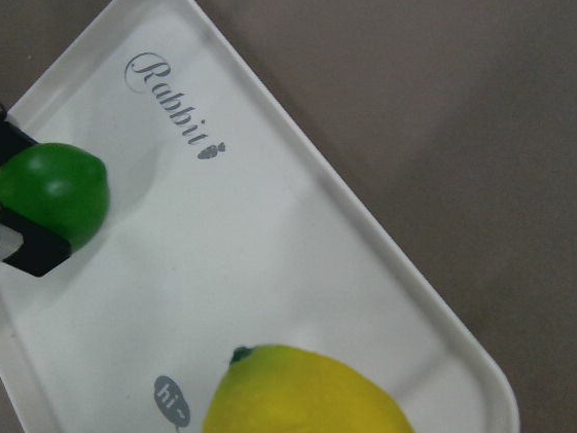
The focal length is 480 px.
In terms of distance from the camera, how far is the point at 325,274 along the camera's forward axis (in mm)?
227

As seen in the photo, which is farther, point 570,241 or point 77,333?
point 77,333

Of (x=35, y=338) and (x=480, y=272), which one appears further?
(x=35, y=338)

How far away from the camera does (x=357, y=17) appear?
0.779ft

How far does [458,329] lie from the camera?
7.59 inches

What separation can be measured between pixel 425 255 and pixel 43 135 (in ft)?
0.791

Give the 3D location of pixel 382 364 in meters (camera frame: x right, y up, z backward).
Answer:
(0.042, -0.066, -0.213)

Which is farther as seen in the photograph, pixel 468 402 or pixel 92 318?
pixel 92 318

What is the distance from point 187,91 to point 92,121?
0.218 ft

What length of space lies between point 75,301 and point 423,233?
197 mm

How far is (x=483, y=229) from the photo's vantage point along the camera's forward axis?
0.680 feet

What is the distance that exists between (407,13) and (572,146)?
0.097 metres

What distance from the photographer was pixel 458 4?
0.221 m

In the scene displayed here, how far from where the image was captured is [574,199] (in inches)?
7.76

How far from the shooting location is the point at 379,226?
0.208m

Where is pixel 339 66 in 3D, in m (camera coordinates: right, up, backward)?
(0.026, 0.075, -0.238)

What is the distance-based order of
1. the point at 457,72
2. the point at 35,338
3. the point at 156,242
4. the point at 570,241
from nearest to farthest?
the point at 570,241 → the point at 457,72 → the point at 156,242 → the point at 35,338

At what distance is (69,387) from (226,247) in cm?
12.4

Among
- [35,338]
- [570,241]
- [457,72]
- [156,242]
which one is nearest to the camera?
[570,241]

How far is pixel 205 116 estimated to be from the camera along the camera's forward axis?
25.9 cm

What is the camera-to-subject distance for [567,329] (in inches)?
7.60

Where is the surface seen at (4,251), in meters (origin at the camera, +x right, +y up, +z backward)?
(-0.115, -0.014, -0.191)

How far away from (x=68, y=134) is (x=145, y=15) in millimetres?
86
